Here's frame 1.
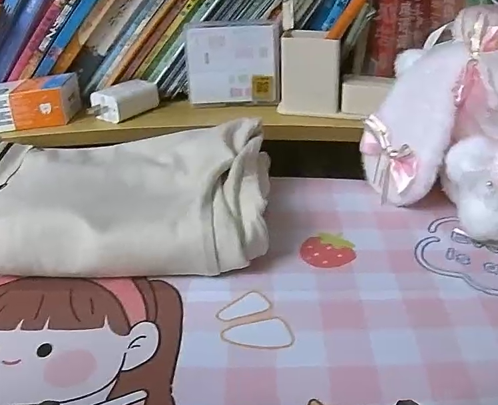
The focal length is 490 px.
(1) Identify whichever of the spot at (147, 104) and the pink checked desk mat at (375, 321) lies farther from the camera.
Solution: spot at (147, 104)
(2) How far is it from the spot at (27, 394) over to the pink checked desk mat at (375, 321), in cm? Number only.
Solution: 19.1
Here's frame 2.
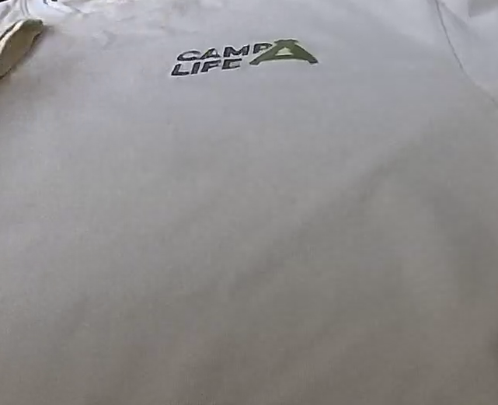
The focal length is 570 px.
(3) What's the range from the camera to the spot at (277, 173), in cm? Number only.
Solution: 22.4
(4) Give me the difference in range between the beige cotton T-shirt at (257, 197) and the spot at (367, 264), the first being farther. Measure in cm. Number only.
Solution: 3.5
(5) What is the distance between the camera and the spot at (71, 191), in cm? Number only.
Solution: 23.9
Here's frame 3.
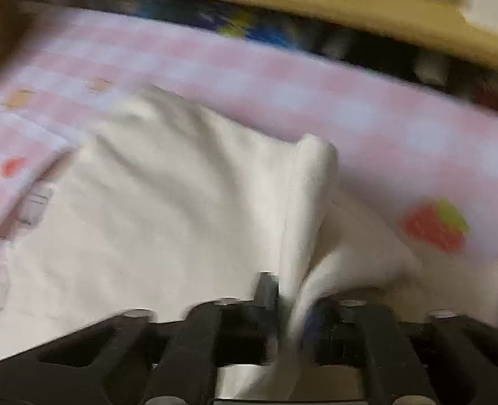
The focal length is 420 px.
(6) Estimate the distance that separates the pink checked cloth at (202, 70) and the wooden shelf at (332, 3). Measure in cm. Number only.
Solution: 11.8
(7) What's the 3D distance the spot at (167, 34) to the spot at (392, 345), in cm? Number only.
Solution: 37.4
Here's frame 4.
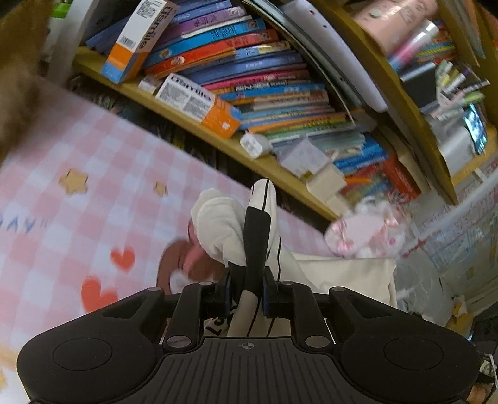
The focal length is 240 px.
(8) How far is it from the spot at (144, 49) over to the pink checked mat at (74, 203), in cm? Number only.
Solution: 24.4
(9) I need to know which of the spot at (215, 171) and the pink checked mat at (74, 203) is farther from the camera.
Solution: spot at (215, 171)
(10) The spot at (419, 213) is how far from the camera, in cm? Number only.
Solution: 57.2
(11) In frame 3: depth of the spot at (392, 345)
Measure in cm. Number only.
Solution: 7.1
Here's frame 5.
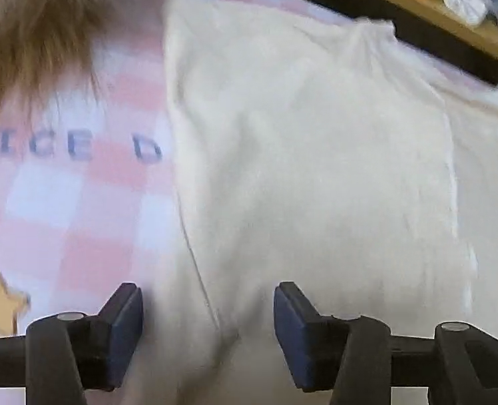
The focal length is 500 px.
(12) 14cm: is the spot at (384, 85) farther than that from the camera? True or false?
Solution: True.
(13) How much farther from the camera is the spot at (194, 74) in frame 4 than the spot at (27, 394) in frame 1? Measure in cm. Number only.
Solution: 13.0
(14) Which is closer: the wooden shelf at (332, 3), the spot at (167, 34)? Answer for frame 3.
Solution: wooden shelf at (332, 3)
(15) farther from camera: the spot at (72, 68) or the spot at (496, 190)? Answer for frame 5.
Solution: spot at (496, 190)
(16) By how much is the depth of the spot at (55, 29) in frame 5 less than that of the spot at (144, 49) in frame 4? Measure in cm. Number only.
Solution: 5.4
